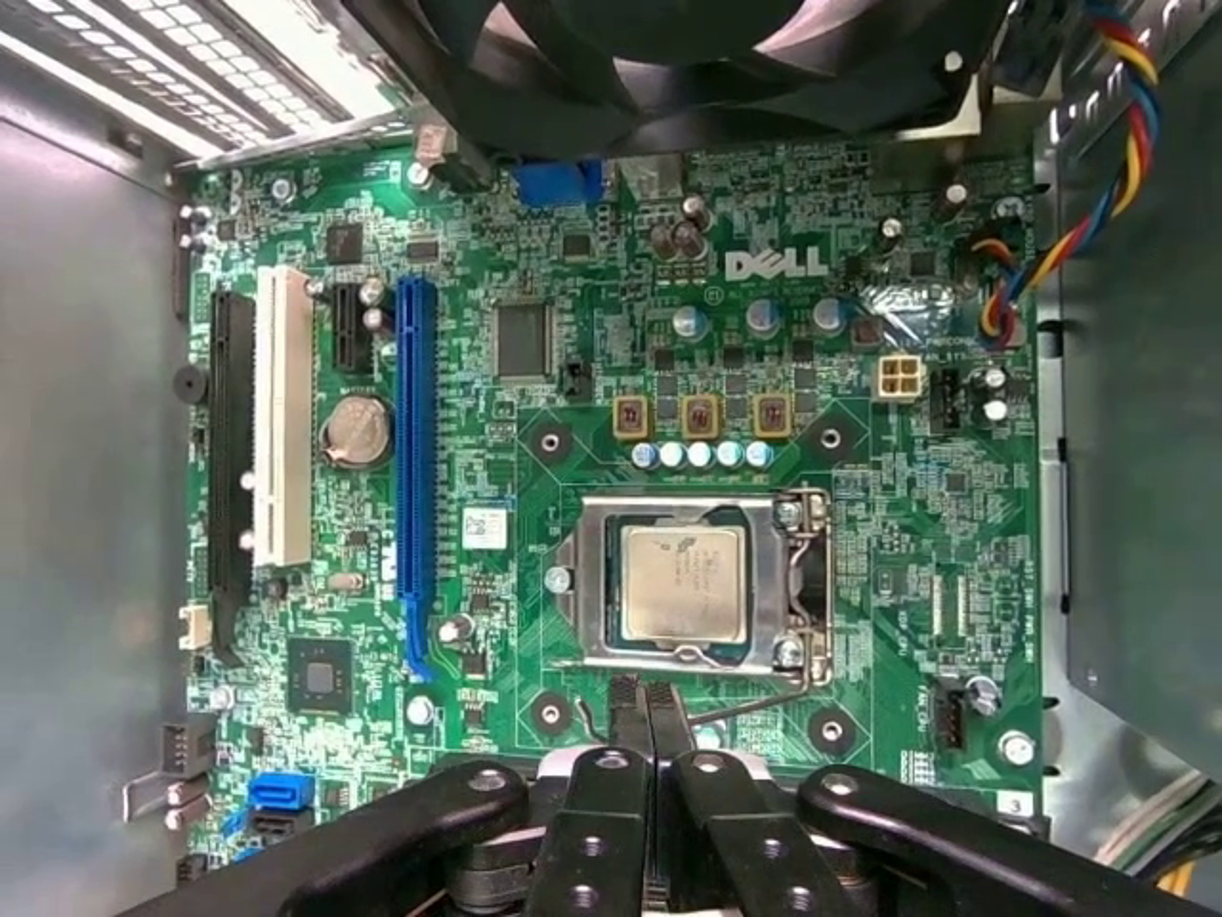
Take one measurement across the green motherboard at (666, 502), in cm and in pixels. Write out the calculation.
Physical size ≈ 20.1 cm
Edges: (310, 506), (1037, 499)
Apparent size = √((1037 − 310)² + (506 − 499)²) = 727 px
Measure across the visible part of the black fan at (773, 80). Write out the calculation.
Physical size ≈ 9.5 cm
Edges: (413, 80), (969, 80)
Apparent size = 969 − 413 = 556 px
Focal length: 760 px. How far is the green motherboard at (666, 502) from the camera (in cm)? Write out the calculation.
Depth = focal length × physical size / apparent size = 760 × 20.1 / 727 = 21.0 cm
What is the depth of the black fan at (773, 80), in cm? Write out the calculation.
Depth = focal length × physical size / apparent size = 760 × 9.5 / 556 = 13.0 cm
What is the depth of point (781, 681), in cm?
19.7
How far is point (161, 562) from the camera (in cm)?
23.5
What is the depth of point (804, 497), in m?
0.194
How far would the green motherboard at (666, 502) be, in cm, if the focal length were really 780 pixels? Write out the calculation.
Depth = focal length × physical size / apparent size = 780 × 20.1 / 727 = 21.6 cm
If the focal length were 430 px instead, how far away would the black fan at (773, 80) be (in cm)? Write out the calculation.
Depth = focal length × physical size / apparent size = 430 × 9.5 / 556 = 7.3 cm
